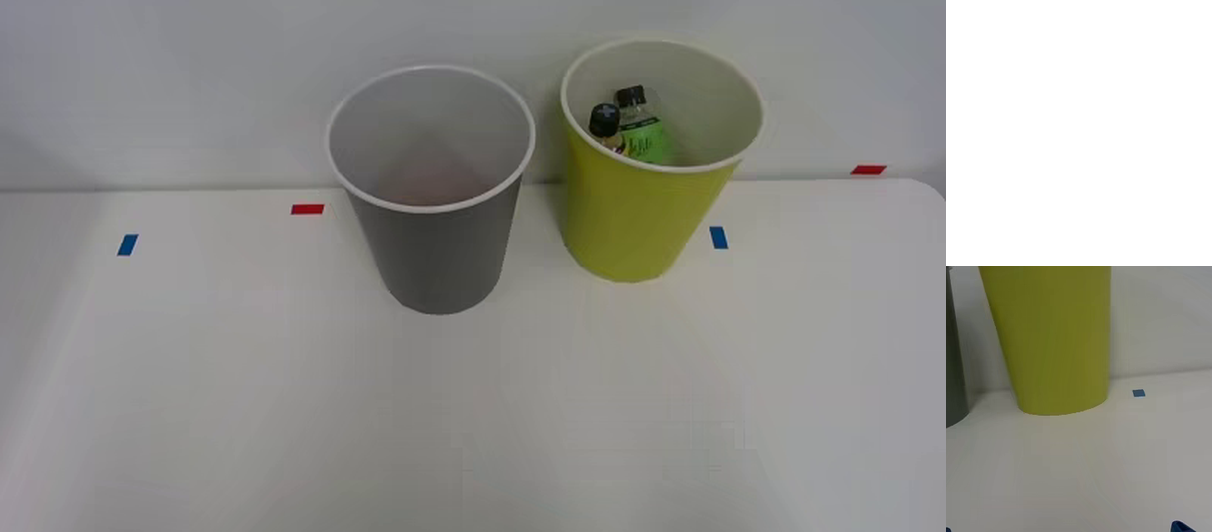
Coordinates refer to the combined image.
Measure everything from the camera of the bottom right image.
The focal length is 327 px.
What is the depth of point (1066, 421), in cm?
47.5
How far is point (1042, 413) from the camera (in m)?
0.510
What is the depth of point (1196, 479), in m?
0.306
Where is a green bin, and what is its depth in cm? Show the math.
Pixel: (1051, 331)
Opposite edges: (999, 339), (1110, 319)
Size in pixels = √((1110 − 999)² + (339 − 319)²) = 113 px
Real size ≈ 16.8 cm
Distance = focal length × real size ÷ size in pixels = 327 × 16.8 ÷ 113 = 48.6 cm
